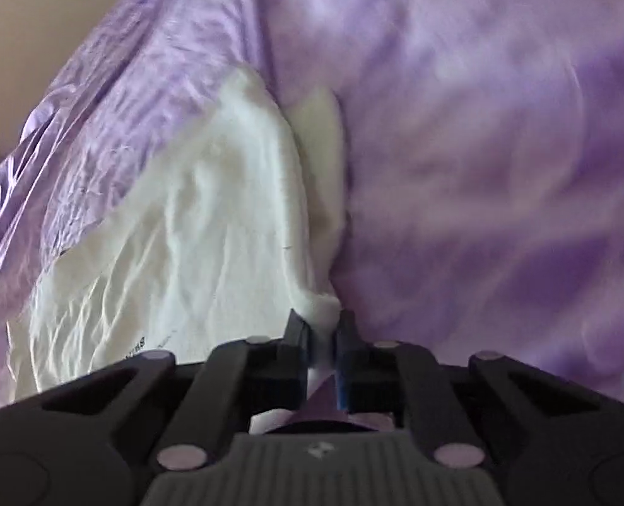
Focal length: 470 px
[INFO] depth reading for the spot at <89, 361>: 368mm
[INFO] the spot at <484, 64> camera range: 209mm
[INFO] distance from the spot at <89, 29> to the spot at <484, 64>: 1877mm
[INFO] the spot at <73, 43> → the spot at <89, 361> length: 1745mm
